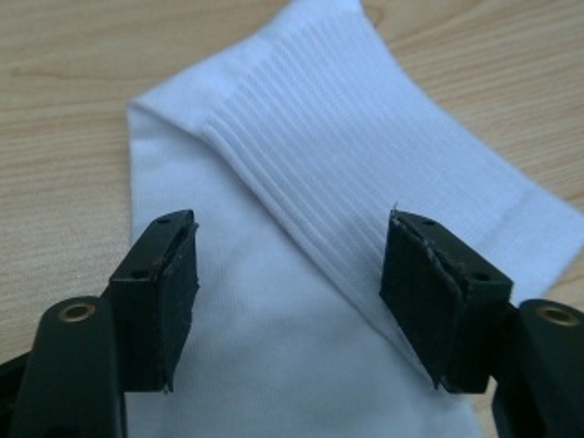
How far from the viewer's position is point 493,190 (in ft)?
0.429

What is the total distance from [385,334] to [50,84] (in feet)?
0.430

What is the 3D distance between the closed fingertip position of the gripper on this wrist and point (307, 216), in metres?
0.010

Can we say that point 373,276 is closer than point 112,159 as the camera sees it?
Yes

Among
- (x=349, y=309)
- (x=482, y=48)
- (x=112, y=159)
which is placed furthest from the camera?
(x=482, y=48)

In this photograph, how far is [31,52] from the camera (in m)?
0.131

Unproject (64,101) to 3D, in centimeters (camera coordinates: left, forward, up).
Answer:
(7.6, 12.5, 4.0)

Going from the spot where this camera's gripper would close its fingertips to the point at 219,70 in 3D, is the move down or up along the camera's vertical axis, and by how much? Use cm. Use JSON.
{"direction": "up", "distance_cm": 5.7}

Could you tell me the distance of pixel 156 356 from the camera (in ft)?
0.221

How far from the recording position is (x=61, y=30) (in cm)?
13.7

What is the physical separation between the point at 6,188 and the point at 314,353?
0.102 metres

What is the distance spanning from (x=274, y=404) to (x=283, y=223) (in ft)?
0.158

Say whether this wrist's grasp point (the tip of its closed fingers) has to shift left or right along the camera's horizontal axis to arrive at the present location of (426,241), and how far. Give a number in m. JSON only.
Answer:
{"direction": "right", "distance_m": 0.028}

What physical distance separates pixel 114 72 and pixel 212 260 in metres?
0.083

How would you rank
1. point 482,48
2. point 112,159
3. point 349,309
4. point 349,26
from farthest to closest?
point 482,48
point 349,26
point 112,159
point 349,309

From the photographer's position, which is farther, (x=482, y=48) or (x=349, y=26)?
(x=482, y=48)

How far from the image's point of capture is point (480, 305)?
69 millimetres

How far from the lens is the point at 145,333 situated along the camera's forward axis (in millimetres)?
66

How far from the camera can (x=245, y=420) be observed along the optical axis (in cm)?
9.6

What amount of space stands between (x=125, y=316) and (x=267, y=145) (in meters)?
0.070

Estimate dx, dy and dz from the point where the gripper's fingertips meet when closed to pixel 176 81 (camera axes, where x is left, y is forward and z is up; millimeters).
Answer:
(37, 14, 53)

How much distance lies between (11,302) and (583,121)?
0.196 m

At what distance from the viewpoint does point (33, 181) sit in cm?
11.3

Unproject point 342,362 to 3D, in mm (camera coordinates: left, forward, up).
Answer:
(-13, 104, -37)

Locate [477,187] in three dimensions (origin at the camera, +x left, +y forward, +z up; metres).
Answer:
(-0.055, 0.125, 0.010)

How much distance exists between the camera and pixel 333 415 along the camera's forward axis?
9.8cm

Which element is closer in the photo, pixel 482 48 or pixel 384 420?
pixel 384 420
